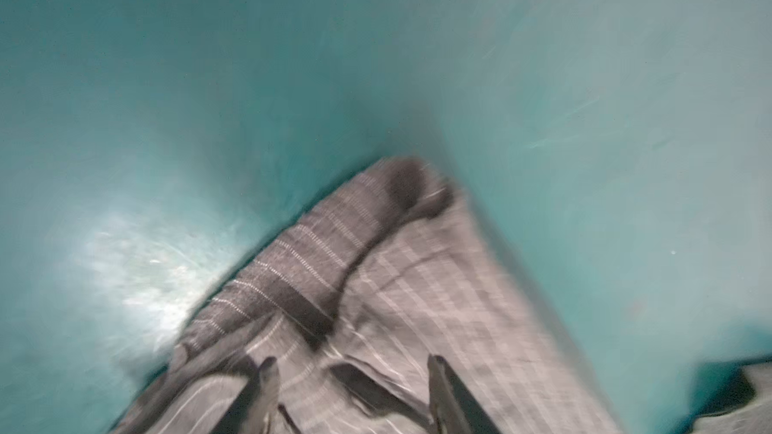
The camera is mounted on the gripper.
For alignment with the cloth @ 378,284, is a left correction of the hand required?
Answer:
no
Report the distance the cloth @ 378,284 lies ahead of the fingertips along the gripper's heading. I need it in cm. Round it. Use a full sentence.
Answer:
The axial distance from the jaws to the cloth @ 378,284 is 5 cm.
